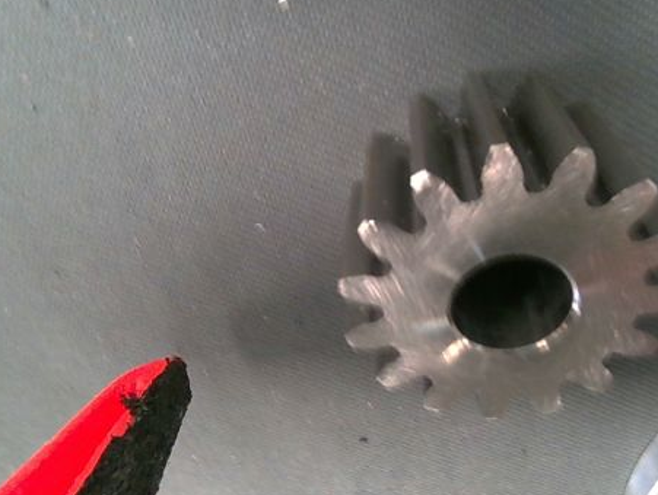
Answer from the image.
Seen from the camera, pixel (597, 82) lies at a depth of 0.074 metres.
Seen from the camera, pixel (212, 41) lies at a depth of 0.077 metres.
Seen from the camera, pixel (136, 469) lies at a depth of 0.081 metres.
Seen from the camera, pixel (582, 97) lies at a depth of 0.075 metres.
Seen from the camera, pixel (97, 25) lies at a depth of 0.077 metres.
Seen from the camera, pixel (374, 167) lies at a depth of 0.076 metres.
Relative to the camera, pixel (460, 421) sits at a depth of 0.115 metres.
